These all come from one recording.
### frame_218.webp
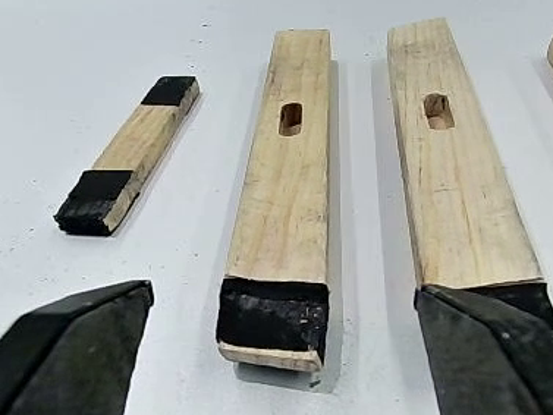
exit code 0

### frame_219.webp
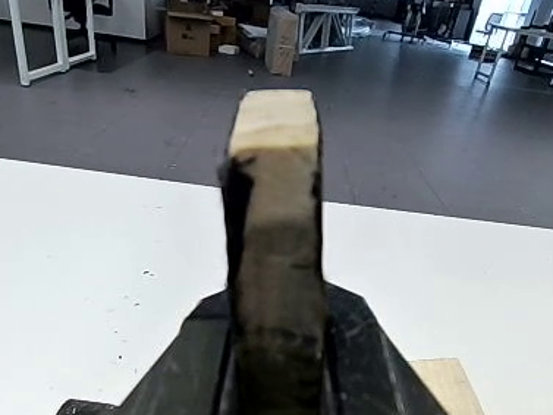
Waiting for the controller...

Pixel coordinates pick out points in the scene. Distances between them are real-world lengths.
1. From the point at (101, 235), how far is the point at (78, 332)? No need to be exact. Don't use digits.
Ten centimetres.
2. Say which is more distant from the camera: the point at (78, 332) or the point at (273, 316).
The point at (78, 332).
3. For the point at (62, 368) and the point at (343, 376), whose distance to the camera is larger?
The point at (62, 368).
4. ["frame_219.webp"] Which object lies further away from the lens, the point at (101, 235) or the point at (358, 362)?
The point at (101, 235).
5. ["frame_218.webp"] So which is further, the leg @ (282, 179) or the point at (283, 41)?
The point at (283, 41).
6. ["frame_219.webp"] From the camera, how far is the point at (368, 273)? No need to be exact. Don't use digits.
Thirty-one centimetres.
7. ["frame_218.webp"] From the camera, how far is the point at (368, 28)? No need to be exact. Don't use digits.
Thirty-four centimetres.
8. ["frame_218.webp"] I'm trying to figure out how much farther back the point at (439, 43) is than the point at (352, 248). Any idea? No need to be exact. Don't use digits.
Nine centimetres.
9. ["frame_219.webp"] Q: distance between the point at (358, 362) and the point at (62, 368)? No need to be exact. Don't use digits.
Nineteen centimetres.
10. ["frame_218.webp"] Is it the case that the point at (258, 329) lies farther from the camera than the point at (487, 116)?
No.
